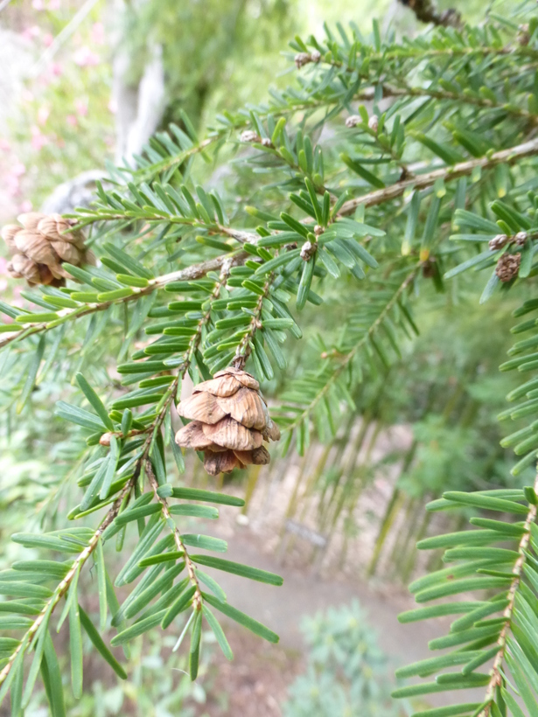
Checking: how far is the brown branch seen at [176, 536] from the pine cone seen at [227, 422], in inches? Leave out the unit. 1
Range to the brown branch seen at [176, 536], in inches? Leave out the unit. 3
